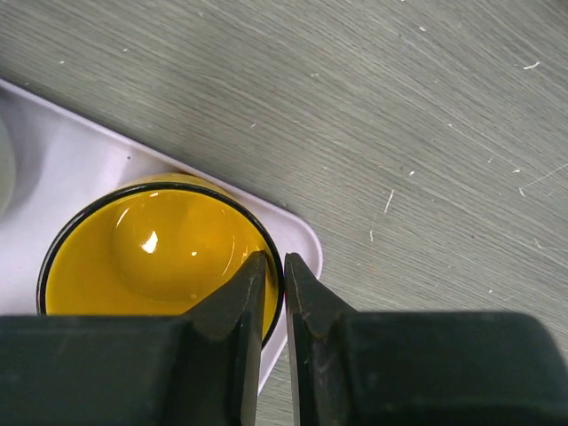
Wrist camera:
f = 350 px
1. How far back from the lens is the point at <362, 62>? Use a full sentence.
Measured from the camera, the point at <362, 62> is 21.5 centimetres away.
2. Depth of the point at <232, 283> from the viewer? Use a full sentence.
The z-distance from the camera to the point at <232, 283> is 10.5 centimetres.
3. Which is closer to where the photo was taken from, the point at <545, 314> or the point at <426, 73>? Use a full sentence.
In this photo, of the point at <545, 314> and the point at <426, 73>, the one closer to the camera is the point at <426, 73>.
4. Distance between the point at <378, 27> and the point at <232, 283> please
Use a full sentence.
The Euclidean distance from the point at <378, 27> to the point at <232, 283> measures 18.8 centimetres.
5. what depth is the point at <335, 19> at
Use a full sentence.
In this image, the depth of the point at <335, 19> is roughly 20.6 centimetres.
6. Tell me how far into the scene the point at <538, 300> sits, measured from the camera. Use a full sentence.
The camera sees the point at <538, 300> at a depth of 28.9 centimetres.
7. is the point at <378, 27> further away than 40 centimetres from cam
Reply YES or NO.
NO
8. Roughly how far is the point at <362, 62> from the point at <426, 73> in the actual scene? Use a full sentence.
The distance from the point at <362, 62> to the point at <426, 73> is 4.5 centimetres.
